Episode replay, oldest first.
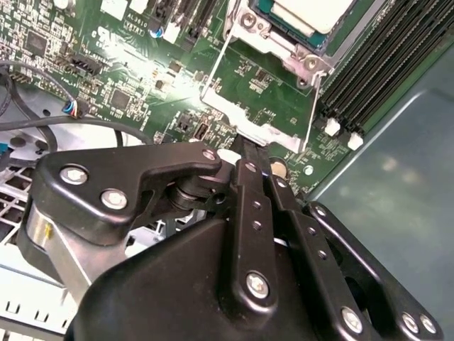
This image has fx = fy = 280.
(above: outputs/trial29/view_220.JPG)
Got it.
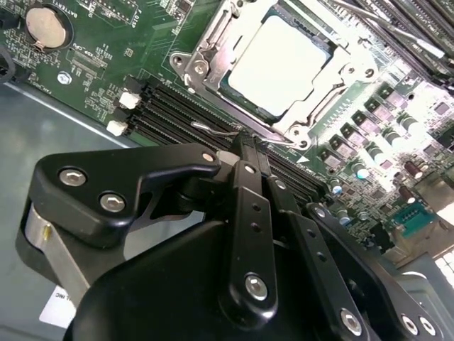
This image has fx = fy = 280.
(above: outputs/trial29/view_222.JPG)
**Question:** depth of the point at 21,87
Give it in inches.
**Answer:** ~6.5 inches

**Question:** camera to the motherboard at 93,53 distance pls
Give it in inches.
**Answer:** ~6.2 inches

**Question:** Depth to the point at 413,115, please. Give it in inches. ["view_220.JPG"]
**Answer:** ~6.9 inches

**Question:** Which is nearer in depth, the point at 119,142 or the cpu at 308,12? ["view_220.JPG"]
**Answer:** The cpu at 308,12

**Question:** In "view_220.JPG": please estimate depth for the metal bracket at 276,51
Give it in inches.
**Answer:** ~6.6 inches

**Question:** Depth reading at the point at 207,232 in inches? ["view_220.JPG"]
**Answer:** ~3.2 inches

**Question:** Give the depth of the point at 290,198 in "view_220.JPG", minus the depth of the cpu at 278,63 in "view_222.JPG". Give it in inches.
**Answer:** -1.2 inches

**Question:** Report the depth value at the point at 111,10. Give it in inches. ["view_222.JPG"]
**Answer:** ~5.8 inches

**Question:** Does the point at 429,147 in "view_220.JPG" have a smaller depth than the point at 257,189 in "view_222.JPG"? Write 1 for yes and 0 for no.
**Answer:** 0

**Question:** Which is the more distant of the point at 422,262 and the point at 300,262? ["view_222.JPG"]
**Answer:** The point at 422,262

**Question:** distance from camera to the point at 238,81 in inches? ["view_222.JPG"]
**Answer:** ~6.2 inches

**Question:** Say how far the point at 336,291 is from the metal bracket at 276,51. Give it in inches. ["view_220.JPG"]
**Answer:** ~5.5 inches

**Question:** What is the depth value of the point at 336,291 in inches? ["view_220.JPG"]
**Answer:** ~2.8 inches

